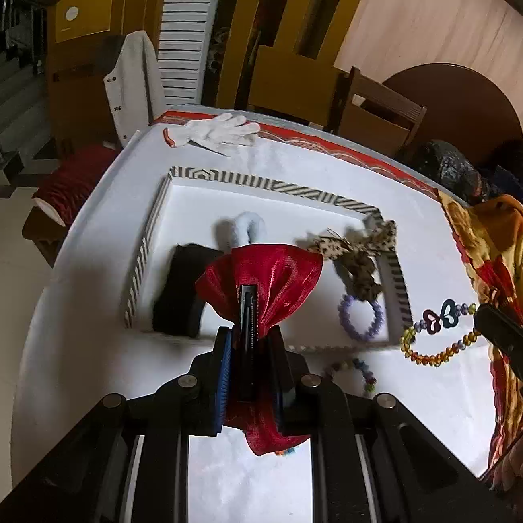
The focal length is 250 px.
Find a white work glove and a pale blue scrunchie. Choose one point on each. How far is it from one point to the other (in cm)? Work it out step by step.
White work glove: pixel (226, 131), depth ≈ 42.8 cm
Pale blue scrunchie: pixel (248, 225), depth ≈ 26.8 cm
Offset across the image ≈ 22.7 cm
Depth offset = 42.8 - 26.8 = 16.0 cm
Straight-line distance = √(offset across the image² + depth offset²) = √(22.7² + 16.0²) = 27.8 cm
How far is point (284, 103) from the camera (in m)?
0.818
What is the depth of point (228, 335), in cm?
11.0
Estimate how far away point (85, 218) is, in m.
0.287
